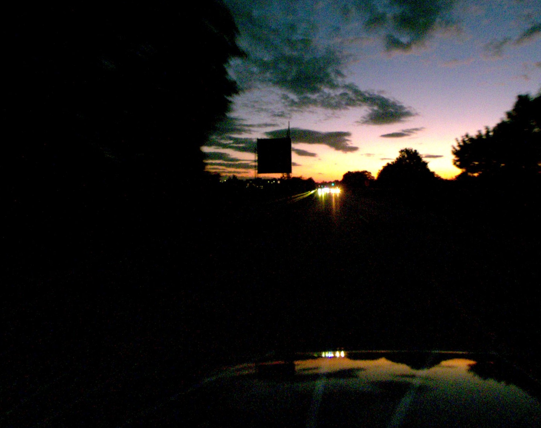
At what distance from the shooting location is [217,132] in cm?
1357

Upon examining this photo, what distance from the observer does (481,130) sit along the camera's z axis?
3514 centimetres

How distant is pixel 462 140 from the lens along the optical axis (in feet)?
123

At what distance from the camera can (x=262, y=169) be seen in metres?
34.3

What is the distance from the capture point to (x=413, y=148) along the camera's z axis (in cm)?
7277

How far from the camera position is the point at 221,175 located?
650 inches

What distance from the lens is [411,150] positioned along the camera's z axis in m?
72.1

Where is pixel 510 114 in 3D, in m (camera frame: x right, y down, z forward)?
(24.04, -9.97, 27.45)

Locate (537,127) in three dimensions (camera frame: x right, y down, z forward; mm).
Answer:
(24817, -8009, 25078)

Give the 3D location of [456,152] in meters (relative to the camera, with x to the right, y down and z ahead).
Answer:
(25.36, -8.46, 39.15)

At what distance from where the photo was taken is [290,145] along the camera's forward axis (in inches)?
1302

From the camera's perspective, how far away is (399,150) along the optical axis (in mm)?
73498

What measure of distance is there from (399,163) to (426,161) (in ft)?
21.5
